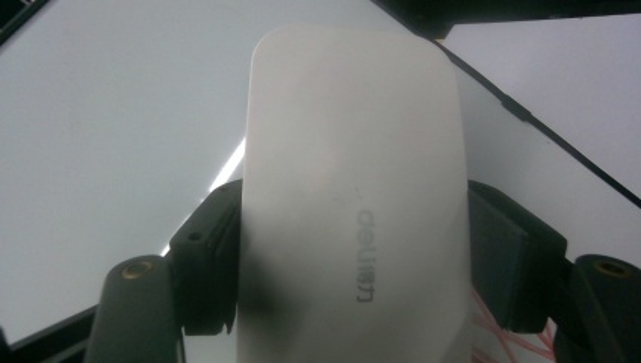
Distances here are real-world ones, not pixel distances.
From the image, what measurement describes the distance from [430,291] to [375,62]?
0.064 meters

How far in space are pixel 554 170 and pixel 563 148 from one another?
2.0cm

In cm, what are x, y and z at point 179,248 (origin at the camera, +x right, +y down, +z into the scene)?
(-2.9, 1.4, 6.7)

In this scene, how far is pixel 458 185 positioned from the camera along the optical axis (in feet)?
0.295

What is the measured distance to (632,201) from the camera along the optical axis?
0.203 metres

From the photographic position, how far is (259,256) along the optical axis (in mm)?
81

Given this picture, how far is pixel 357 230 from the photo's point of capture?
0.274 ft

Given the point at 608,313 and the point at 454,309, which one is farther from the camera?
the point at 454,309

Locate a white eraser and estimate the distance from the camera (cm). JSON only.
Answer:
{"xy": [351, 188], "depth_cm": 8.5}

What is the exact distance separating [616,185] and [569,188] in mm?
24

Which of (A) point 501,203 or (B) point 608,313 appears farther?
(A) point 501,203

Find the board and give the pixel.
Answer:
[97,114]

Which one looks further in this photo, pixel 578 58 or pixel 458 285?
pixel 578 58

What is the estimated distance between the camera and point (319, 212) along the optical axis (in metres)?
0.083

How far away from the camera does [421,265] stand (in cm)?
8.5

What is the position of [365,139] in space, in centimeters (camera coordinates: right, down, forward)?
(1.2, -1.1, 8.8)

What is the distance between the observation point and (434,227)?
8.7 centimetres

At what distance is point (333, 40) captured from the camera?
0.093 m
